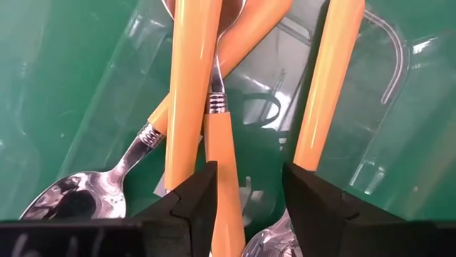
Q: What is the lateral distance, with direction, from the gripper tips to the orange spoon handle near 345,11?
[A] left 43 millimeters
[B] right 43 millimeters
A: B
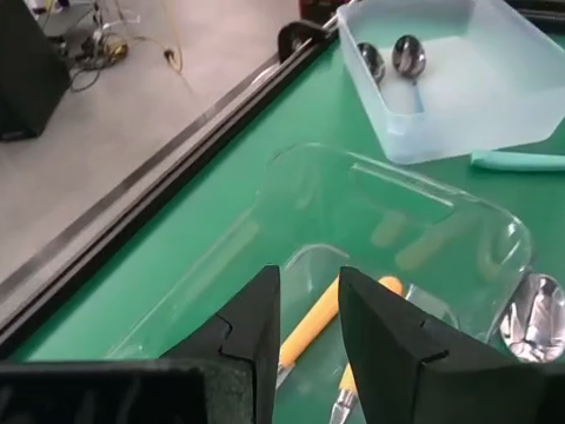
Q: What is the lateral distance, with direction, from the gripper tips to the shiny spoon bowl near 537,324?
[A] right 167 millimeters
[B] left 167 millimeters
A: A
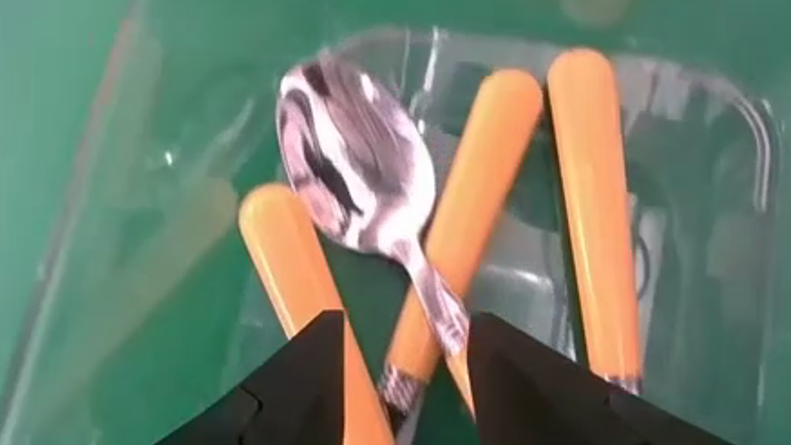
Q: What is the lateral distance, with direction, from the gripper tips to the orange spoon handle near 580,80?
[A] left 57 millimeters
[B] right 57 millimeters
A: B
